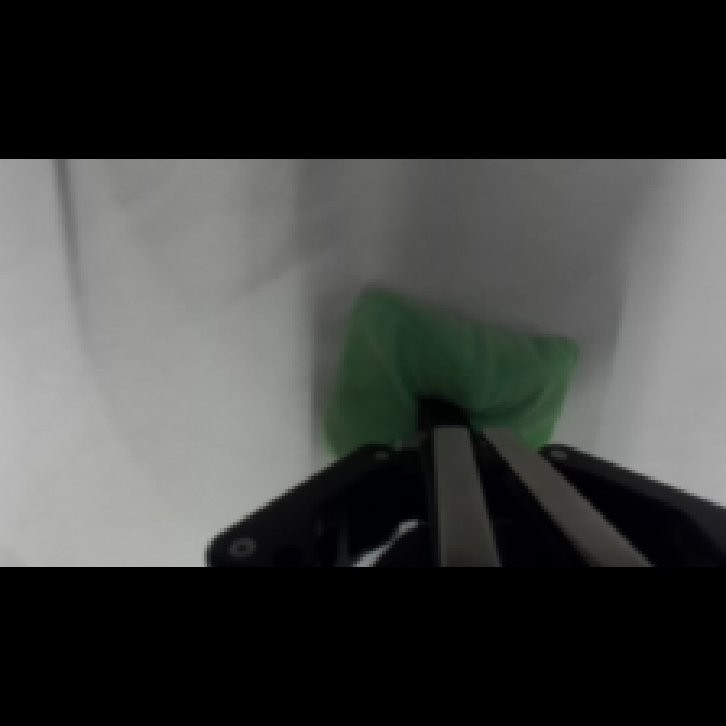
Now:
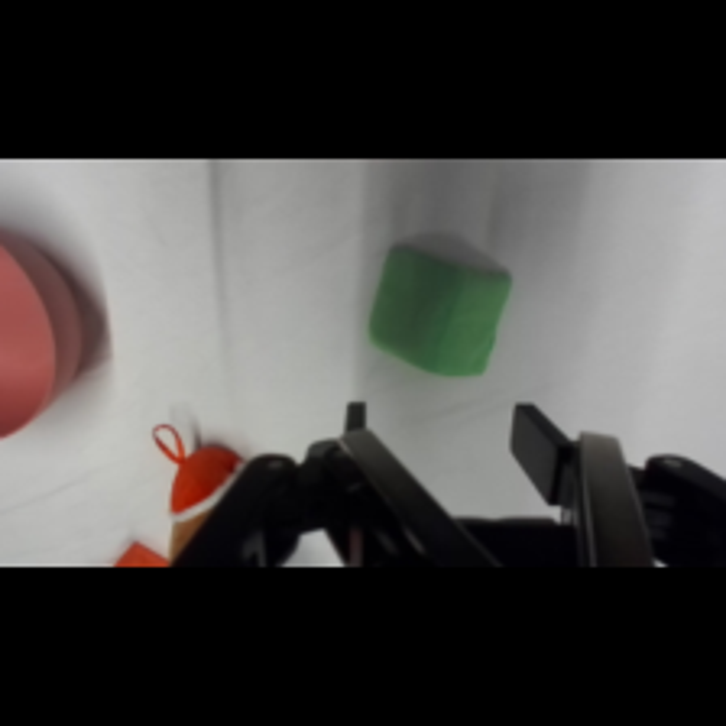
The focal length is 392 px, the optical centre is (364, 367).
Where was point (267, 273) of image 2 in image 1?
[142, 331]
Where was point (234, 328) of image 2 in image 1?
[86, 428]
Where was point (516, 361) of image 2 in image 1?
hidden
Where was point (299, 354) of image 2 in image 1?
[206, 473]
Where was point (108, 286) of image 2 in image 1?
out of view
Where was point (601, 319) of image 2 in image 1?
out of view
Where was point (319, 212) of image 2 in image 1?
[236, 221]
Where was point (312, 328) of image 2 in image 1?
[228, 429]
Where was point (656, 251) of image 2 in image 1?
out of view
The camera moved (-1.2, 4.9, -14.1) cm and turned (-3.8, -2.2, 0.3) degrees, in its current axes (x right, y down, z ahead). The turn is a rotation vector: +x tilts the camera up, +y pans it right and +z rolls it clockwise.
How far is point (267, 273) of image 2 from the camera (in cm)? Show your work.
In image 1: (142, 331)
Lens distortion: small
With the camera's turn undone = (142, 331) rotated by (3.8, 2.2, -0.3) degrees = (160, 307)
Shift in x = 160 - 267 = -107 px
Pixels from centre = 160 - 364 = -204 px
Depth = (focal length * move right - pixels from centre * move ahead) / shift = (392 * (-1.2) - (-204) * (-14.1)) / (-107) = (-470.4 - 2876.4) / (-107) = -3346.8 / (-107) = 31.3 cm
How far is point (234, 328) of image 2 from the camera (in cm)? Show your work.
In image 1: (86, 428)
Lens distortion: small
With the camera's turn undone = (86, 428) rotated by (3.8, 2.2, -0.3) degrees = (110, 402)
Shift in x = 110 - 234 = -124 px
Pixels from centre = 110 - 364 = -254 px
Depth = (focal length * move right - pixels from centre * move ahead) / shift = (392 * (-1.2) - (-254) * (-14.1)) / (-124) = (-470.4 - 3581.4) / (-124) = -4051.8 / (-124) = 32.7 cm
